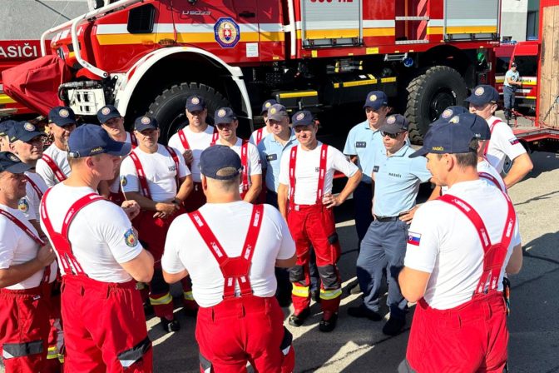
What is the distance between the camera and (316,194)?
3.94 meters

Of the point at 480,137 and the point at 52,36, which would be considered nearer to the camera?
the point at 480,137

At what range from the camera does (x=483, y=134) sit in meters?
2.53

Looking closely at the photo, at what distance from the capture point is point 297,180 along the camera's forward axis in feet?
13.0

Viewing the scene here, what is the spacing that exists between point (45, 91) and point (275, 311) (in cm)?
516

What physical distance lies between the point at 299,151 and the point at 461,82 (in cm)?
563

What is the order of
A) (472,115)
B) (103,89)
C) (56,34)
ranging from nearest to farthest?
(472,115) < (103,89) < (56,34)

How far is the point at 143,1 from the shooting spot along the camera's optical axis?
584cm

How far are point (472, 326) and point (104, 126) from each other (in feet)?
11.0

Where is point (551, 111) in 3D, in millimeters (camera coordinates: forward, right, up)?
(8570, 4461, 1219)

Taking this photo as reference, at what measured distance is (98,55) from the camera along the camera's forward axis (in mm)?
5801

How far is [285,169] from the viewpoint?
4.04m

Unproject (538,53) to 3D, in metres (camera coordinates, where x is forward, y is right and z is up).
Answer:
(8.70, 4.31, 2.21)

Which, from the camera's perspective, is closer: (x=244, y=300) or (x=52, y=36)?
(x=244, y=300)

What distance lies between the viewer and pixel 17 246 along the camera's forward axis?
2668mm

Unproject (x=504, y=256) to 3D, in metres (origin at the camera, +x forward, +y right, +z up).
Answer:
(2.24, 0.96, -0.30)

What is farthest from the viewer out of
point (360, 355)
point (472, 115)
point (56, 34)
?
point (56, 34)

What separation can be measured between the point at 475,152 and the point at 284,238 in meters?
0.92

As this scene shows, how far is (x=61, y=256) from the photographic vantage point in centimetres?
250

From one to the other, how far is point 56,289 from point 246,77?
442 centimetres

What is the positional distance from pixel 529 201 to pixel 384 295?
3533mm

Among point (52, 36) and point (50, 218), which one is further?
point (52, 36)

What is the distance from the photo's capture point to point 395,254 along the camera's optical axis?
3910 mm
